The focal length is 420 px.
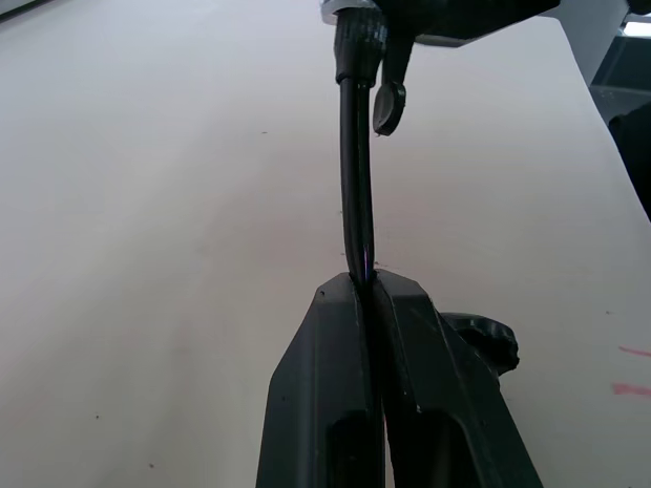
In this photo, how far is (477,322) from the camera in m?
0.129

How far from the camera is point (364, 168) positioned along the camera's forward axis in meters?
0.097

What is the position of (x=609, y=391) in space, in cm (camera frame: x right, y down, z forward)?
(11.2, 5.8, 16.2)

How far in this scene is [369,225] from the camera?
0.314 ft

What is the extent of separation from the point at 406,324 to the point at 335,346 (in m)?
0.013

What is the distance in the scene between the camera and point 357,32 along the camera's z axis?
99 millimetres

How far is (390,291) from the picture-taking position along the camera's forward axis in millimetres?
82

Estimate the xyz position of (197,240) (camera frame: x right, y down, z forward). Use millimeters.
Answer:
(-66, -2, 215)

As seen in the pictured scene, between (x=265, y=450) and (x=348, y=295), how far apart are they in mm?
32

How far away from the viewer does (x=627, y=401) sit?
0.523 feet

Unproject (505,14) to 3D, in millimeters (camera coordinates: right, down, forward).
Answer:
(57, -73, 130)

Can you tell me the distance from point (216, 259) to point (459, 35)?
0.143 metres

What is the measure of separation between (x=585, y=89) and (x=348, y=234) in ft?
1.216

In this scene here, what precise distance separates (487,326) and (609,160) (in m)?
0.223

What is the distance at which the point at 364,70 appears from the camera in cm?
9.7

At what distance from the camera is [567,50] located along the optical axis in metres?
0.425

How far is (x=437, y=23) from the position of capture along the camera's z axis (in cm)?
11.8
